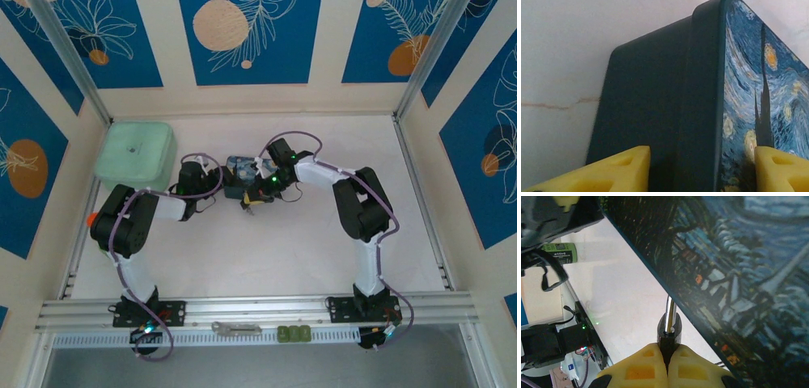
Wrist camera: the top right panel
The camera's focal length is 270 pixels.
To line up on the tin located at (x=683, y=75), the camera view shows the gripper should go up.
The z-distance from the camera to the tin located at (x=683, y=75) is ten centimetres.
